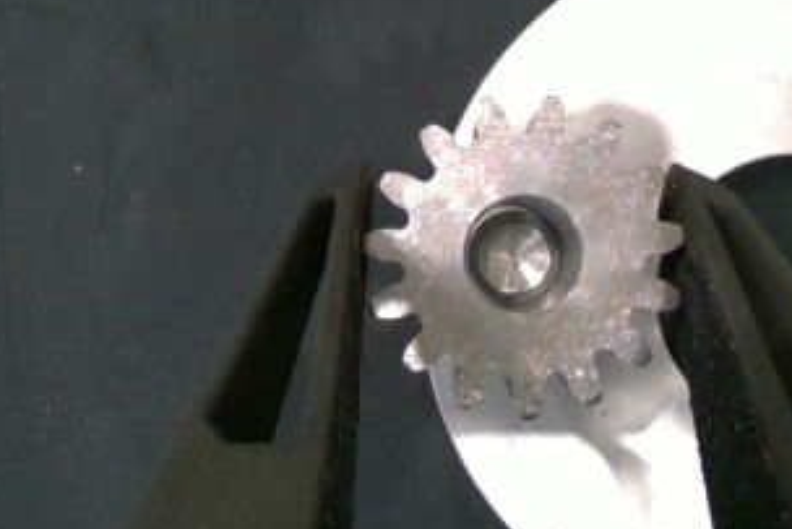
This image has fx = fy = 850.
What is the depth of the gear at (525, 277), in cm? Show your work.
True size ≈ 3.6 cm
Endpoints: (520, 138), (531, 416)
Size in pixels = sqrt((531 - 520)^2 + (416 - 138)^2) = 278 px
Distance = focal length * true size / size in pixels = 850 * 3.6 / 278 = 11.0 cm
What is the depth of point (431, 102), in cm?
16.5
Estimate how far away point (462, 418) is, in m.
0.160
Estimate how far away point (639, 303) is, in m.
0.108
